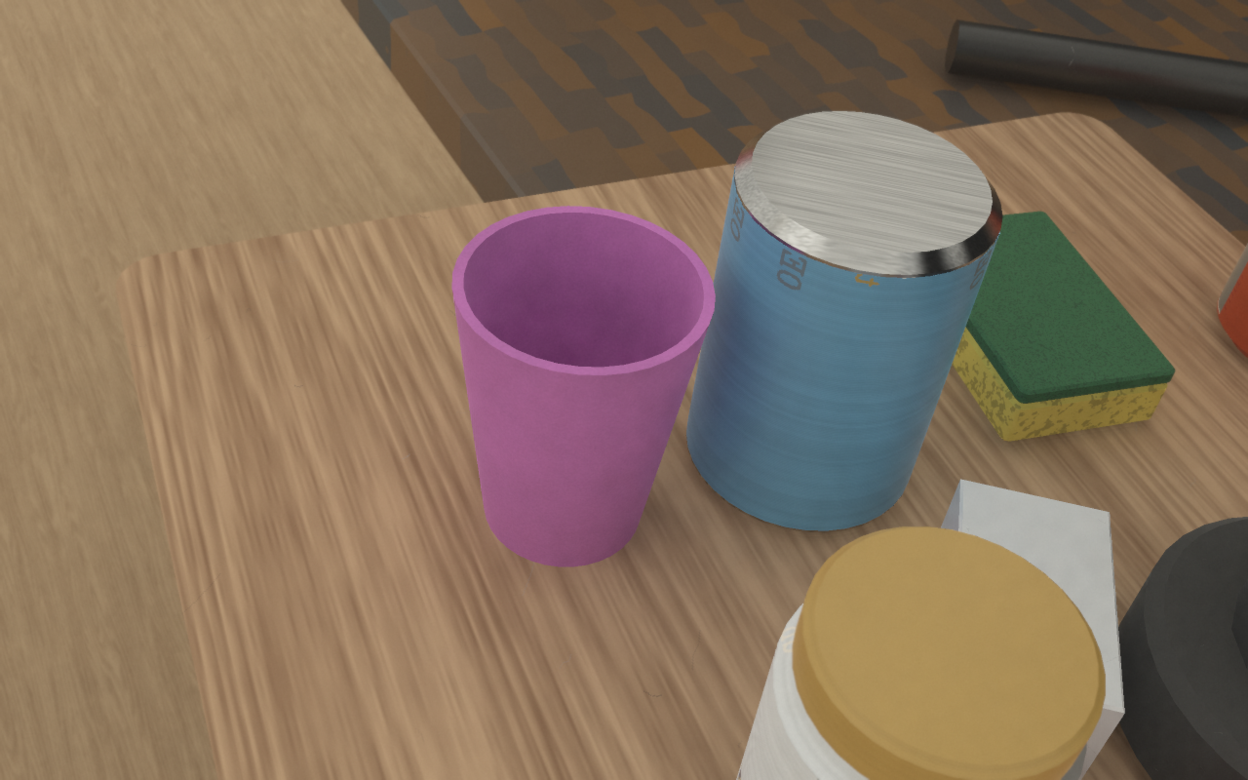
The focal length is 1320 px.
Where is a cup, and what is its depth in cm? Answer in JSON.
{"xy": [567, 420], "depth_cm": 33.7}
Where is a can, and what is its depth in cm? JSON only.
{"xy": [836, 315], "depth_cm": 34.6}
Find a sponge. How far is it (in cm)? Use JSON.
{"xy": [1054, 340], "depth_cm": 45.1}
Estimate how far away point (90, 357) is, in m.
1.693
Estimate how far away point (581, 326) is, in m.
0.394
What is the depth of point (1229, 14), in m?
0.704
